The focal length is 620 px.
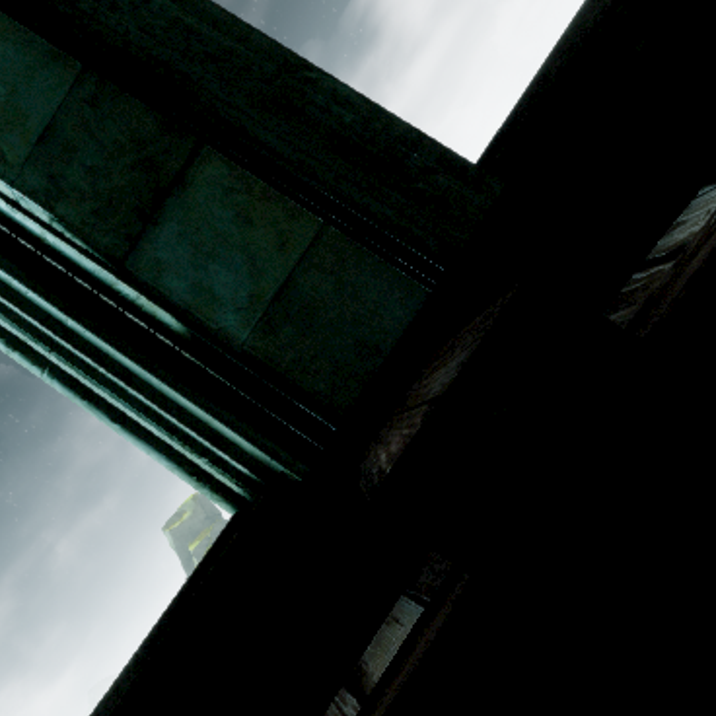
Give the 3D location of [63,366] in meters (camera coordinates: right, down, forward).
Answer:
(-1.04, 0.03, 2.07)

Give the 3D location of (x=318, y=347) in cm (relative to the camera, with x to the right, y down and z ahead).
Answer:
(-12, -2, 168)

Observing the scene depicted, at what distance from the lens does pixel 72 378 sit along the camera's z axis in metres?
2.08

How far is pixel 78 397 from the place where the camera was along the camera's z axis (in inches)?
81.6

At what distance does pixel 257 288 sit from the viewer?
1.69m

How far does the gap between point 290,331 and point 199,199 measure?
0.44 meters

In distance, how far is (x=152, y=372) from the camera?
6.53ft

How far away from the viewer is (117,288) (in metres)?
1.82

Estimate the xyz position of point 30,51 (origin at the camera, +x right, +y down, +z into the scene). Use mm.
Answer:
(-930, -851, 1752)

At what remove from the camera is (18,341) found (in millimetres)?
2083

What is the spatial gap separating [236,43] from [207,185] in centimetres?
58

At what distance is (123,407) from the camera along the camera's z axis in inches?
80.6

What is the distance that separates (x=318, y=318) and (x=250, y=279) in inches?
8.4

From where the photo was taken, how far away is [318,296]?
5.56ft

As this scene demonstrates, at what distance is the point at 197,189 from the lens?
172cm

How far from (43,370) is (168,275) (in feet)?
2.48
